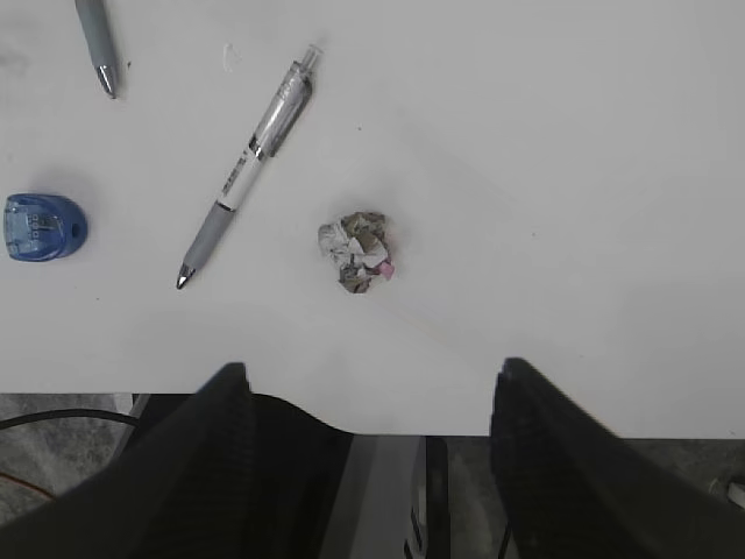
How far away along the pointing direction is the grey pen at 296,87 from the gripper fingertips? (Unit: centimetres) I'd say 20.3 cm.
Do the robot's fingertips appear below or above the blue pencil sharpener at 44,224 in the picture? In the picture, the robot's fingertips are below the blue pencil sharpener at 44,224.
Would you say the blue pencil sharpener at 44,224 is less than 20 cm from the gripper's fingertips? no
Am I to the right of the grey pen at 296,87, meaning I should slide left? yes
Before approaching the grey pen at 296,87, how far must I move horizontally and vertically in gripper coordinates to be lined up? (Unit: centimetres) To line the gripper up with the grey pen at 296,87 in its own frame, it should move 3.3 cm to the left and 3.1 cm up.
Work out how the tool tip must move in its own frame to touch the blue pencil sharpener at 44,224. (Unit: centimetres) Move 17.2 cm to the left, 4.0 cm down and 19.6 cm forward.
